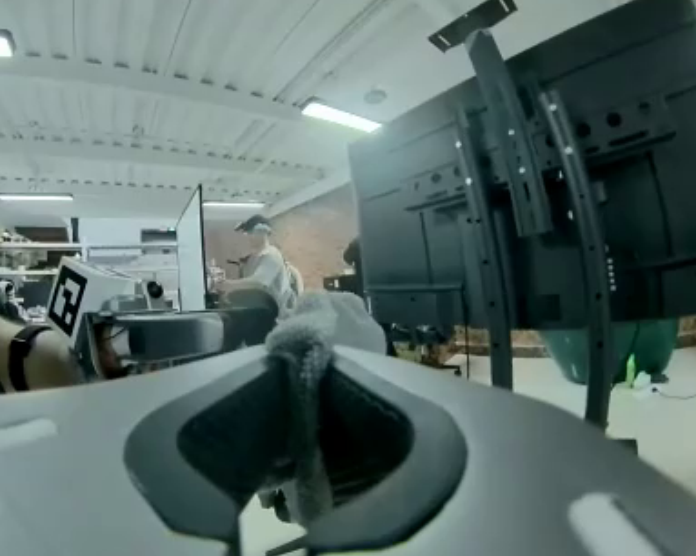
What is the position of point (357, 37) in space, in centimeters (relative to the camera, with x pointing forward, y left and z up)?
(160.1, -13.0, 181.9)

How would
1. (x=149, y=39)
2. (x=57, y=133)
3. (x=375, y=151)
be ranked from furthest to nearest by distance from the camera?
(x=57, y=133) > (x=149, y=39) > (x=375, y=151)

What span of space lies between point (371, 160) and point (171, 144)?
315.0cm

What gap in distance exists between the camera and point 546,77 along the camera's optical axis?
49.9 cm

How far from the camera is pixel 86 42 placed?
3.048 ft

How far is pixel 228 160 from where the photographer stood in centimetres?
348.1

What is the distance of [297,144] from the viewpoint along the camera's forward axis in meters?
3.35

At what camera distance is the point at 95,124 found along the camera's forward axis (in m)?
1.87

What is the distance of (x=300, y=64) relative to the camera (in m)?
1.83

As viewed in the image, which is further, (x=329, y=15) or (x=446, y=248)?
(x=329, y=15)

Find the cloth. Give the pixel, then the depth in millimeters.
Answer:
[308,342], 103 millimeters

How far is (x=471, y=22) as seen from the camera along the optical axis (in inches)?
19.46

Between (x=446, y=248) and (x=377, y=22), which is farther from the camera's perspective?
(x=377, y=22)

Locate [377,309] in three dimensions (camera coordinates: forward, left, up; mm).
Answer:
(1000, -103, -114)

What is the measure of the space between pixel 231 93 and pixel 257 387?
2758mm

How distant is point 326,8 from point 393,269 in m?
1.80

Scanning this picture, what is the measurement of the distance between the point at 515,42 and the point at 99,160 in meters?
4.71

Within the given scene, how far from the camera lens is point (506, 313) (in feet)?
1.93
